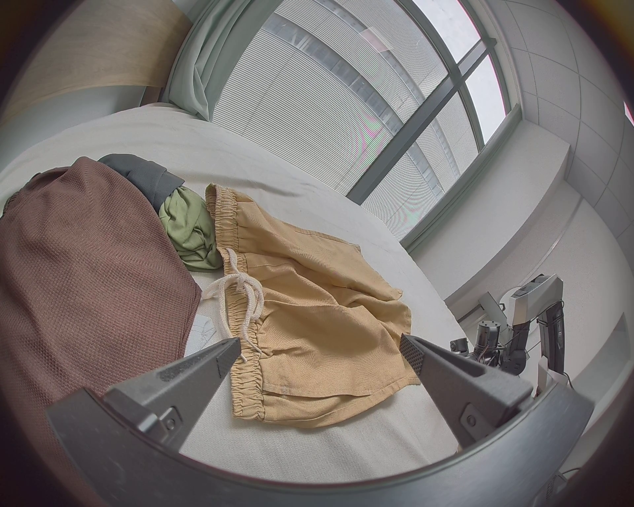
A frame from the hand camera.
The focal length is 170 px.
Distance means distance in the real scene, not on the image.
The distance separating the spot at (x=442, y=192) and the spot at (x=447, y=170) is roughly 27.5cm.
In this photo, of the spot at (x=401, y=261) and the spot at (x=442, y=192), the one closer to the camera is the spot at (x=401, y=261).
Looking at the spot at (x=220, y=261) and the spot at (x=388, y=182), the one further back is the spot at (x=388, y=182).
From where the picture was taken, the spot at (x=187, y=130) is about 44.6cm away.
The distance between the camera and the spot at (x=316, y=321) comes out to 21.3cm.
